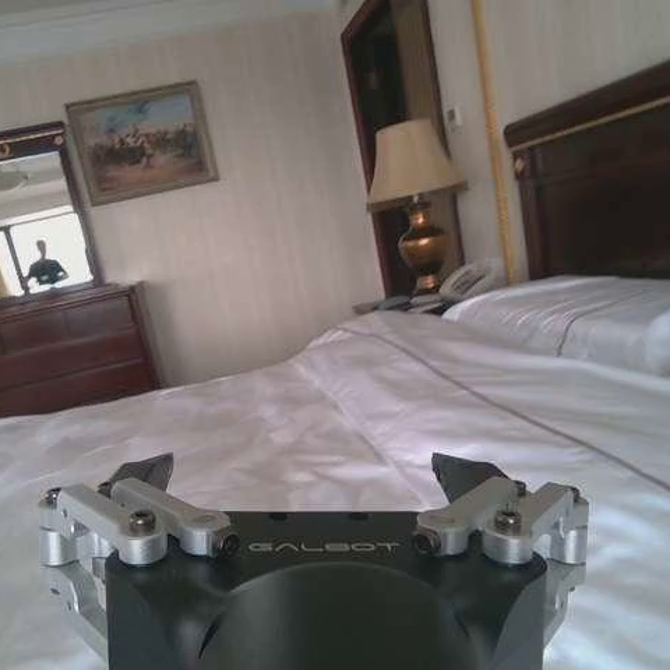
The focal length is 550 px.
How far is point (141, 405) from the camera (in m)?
1.517
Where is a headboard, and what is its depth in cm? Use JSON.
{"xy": [624, 166], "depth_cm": 146.4}
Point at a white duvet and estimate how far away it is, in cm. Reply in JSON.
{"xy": [332, 429], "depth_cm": 103.8}
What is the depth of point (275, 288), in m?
3.644
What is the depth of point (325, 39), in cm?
344.7
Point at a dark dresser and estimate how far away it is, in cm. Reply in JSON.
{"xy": [71, 349], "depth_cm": 302.1}
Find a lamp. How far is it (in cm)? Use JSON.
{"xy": [413, 166], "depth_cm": 222.6}
